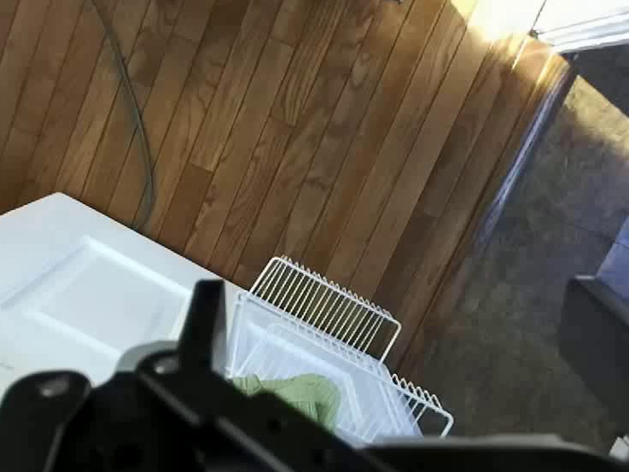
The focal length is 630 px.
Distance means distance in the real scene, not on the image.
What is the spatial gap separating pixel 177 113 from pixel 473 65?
1.986ft

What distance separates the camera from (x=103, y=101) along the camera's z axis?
1271 millimetres

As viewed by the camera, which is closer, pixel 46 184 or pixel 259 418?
pixel 259 418

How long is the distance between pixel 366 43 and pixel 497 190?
0.405 m

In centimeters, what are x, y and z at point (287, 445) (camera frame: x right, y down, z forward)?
(-0.4, 2.9, 8.8)

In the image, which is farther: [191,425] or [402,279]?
[402,279]

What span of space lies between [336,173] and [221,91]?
0.290m

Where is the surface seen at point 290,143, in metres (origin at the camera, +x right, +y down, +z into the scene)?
(-0.050, -0.190, 1.287)

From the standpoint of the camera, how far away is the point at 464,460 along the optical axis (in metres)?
0.096

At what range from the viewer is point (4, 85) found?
1263 millimetres

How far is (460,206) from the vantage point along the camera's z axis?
132.3 cm

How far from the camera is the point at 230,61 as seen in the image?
125.3 centimetres

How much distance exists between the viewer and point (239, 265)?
1.330 m

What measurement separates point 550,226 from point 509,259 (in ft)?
0.341

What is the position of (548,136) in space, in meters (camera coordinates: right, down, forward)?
(0.470, -0.201, 1.293)

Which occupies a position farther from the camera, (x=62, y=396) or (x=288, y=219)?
(x=288, y=219)

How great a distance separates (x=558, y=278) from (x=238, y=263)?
67.6 centimetres

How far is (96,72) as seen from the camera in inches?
49.62

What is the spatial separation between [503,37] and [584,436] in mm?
875

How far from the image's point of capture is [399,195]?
131.7 centimetres

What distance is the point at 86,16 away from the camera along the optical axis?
4.060ft
